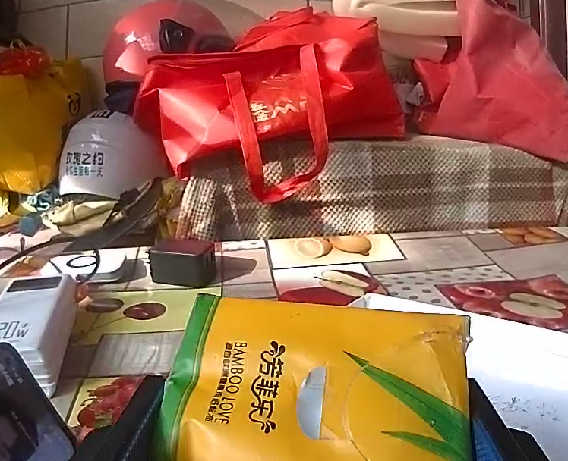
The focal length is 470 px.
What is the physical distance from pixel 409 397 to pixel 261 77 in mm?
660

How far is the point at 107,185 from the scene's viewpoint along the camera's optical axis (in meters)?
0.768

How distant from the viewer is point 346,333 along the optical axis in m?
0.106

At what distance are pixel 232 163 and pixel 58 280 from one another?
372 mm

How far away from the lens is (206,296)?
0.121 metres

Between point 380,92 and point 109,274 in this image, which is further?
point 380,92

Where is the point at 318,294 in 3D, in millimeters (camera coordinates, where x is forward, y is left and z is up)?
(451, -33, -62)

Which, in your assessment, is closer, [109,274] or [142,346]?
[142,346]

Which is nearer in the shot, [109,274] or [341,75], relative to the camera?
[109,274]

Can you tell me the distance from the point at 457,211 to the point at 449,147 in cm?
10.6

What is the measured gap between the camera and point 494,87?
688 mm

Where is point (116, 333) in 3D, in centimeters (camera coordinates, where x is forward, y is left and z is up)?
(37.6, 14.4, -8.6)

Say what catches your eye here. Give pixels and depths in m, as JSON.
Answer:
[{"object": "squashy tissue pack", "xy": [315, 404], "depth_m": 0.094}]

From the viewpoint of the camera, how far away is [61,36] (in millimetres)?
929

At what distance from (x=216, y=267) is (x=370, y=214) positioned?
1.040ft

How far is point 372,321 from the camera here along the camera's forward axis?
0.355 ft

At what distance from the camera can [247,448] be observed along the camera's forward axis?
0.292 feet

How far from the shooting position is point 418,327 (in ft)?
0.346
